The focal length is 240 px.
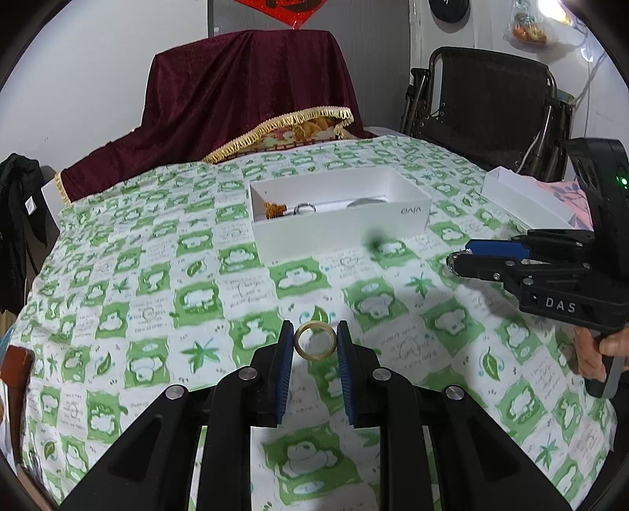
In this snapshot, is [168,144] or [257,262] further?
[168,144]

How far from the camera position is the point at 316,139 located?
53.2 centimetres

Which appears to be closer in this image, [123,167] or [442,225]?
[442,225]

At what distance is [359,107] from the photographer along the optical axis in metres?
0.79

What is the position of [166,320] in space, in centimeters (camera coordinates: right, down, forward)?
(-12.6, 4.5, 17.2)

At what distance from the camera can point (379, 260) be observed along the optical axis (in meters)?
0.22

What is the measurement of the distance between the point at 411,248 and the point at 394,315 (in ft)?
0.30

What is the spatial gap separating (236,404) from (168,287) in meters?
0.18

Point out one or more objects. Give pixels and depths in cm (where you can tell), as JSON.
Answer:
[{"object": "dark red draped chair", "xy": [252, 90], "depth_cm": 39.2}, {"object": "green-patterned tablecloth", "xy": [197, 299], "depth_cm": 19.0}, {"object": "black folding chair", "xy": [488, 102], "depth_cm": 47.4}, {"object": "cream-yellow ring", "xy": [315, 345]}]

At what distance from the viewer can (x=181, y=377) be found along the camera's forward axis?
13.8 cm

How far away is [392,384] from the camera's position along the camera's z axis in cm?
7.0

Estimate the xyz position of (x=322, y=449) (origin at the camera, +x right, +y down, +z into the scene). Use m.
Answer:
(0.004, 0.101, 0.107)

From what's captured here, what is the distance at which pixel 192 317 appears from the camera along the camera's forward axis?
0.18m

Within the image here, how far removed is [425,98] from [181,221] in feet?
3.08

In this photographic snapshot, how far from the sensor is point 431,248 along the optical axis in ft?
0.77

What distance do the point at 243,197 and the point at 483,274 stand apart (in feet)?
1.01

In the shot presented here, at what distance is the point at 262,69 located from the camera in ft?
1.20

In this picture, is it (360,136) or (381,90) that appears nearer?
(360,136)
